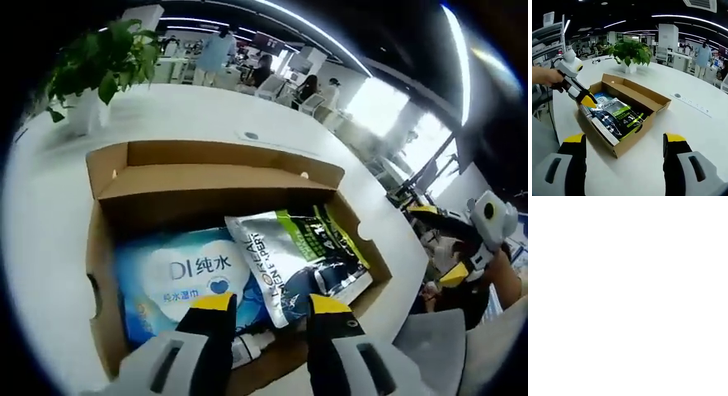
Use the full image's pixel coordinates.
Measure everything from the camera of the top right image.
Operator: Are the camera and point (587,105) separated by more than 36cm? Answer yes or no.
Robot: No
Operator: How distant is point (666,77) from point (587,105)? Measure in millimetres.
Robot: I get 642mm.
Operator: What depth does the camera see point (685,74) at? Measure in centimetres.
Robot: Maybe 79.9cm.
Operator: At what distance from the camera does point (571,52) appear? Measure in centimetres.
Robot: 19.8cm, roughly.
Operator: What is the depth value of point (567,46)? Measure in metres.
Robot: Its depth is about 4.354m.
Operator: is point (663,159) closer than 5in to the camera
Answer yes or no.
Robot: No
